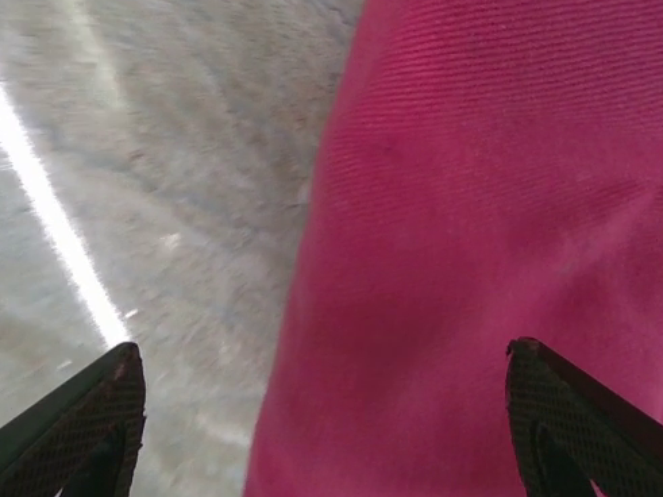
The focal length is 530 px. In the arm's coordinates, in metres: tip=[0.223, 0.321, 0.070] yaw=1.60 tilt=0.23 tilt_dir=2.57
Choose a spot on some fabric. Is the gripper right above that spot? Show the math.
Fabric: pixel (528, 174)
Where the gripper would land: (296, 244)
Offset right in the image ≈ 0.047 m
Offset up in the image ≈ 0.029 m
Image right, in the arm's axes = (cos(yaw), sin(yaw)) = (cos(1.60), sin(1.60)) = (-0.029, 1.000)
Image up, in the arm's axes = (-sin(yaw), cos(yaw)) = (-1.000, -0.029)
Move = offset right × image right + offset up × image up = 0.047 × (-0.029, 1.000) + 0.029 × (-1.000, -0.029) = (-0.030, 0.046) m
New position = tip + move = (0.223, 0.321) + (-0.030, 0.046) = (0.193, 0.367) m
Length of the move = √((-0.030)² + 0.046²) = 0.055 m
Lined up (within 0.02 m)? 0.055 ≥ 0.02, so no
